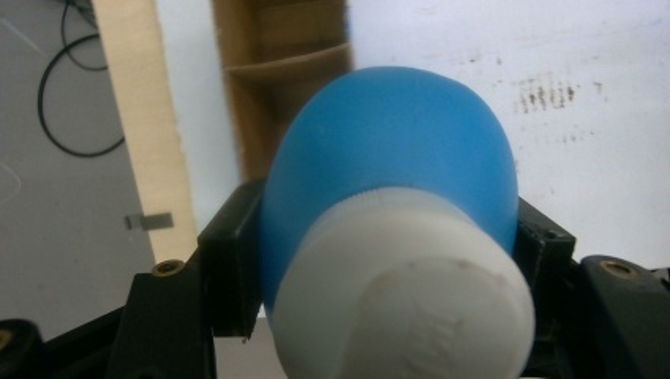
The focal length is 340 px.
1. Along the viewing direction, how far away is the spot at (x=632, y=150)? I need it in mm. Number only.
419
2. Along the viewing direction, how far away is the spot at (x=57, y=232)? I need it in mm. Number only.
1163
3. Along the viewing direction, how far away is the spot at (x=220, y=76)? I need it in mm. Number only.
427
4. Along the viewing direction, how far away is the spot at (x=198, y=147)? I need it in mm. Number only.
442
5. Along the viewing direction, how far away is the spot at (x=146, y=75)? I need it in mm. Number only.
439
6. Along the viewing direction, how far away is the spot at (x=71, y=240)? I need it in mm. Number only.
1165
